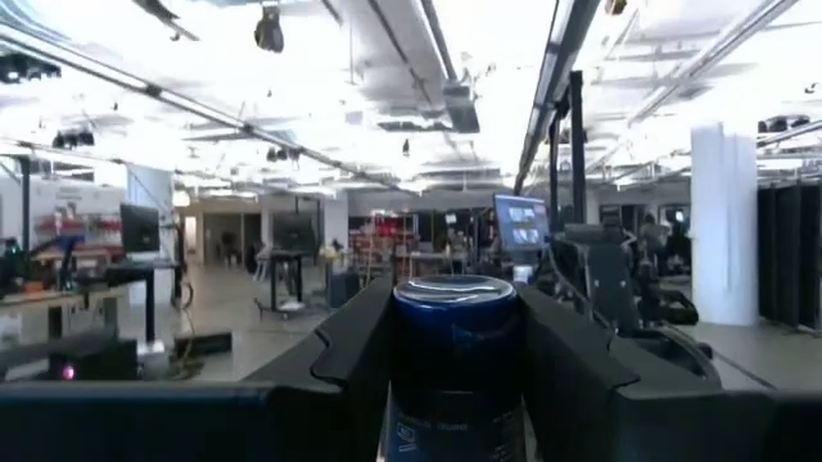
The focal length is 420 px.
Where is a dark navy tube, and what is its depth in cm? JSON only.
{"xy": [455, 412], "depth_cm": 8.6}
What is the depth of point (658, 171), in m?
5.55
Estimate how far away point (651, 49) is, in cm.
386.9
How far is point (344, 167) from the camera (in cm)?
603.9
